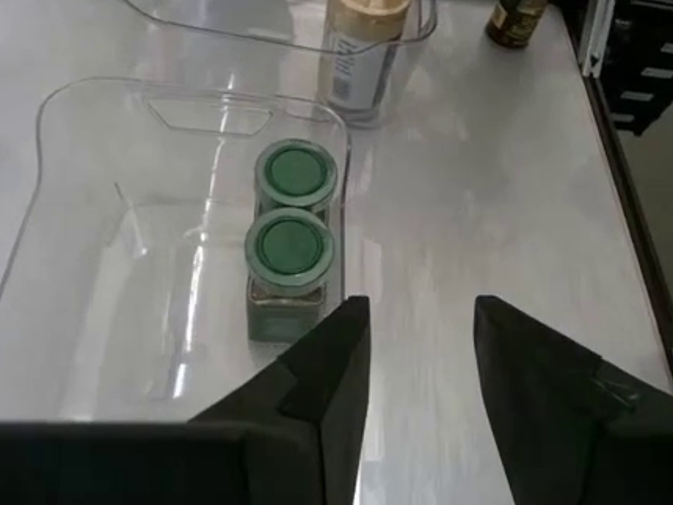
The width of the lid seen at (287, 243) is 43 millimeters.
